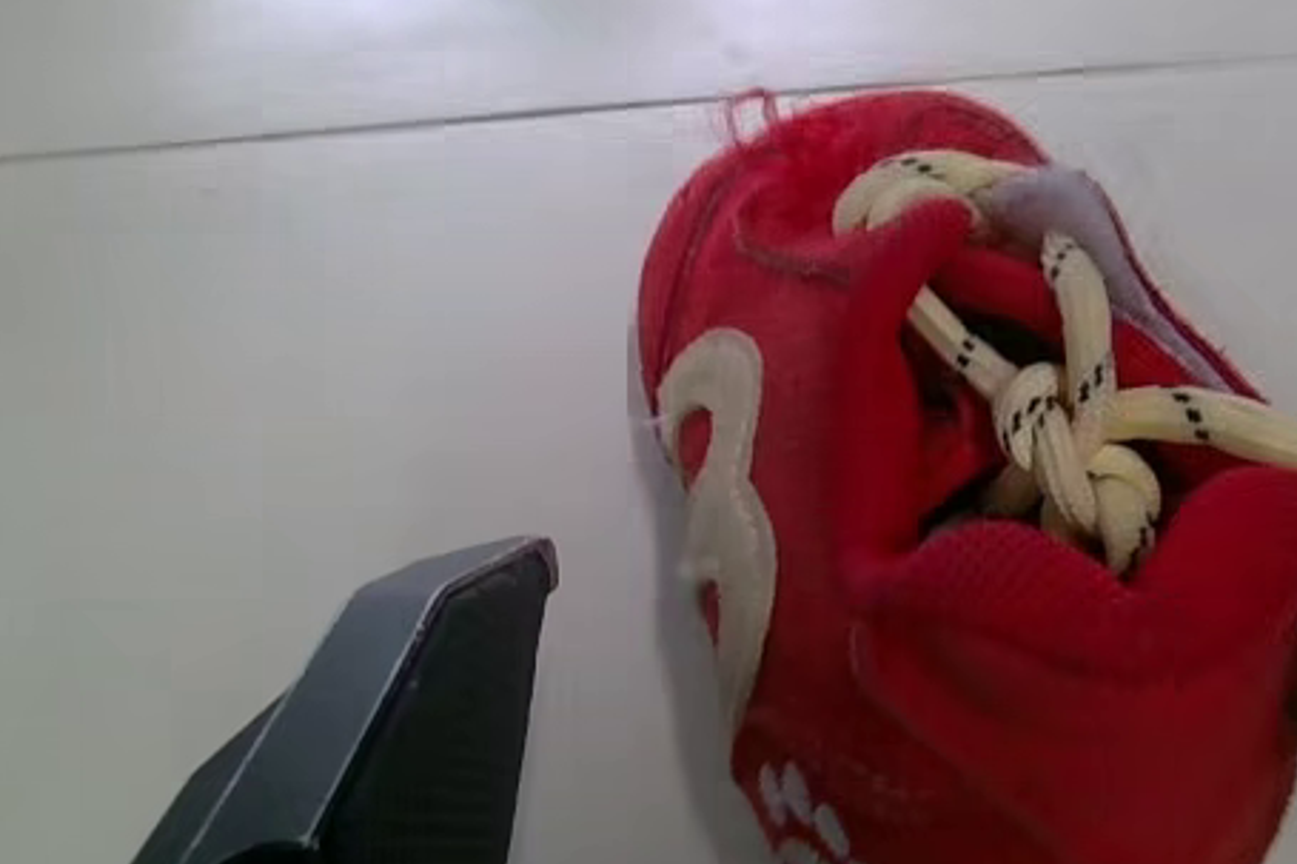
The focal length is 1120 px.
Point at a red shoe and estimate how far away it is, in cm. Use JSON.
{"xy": [1016, 754], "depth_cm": 7.9}
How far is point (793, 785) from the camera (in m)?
0.097
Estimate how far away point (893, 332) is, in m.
0.101
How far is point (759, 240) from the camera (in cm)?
12.4
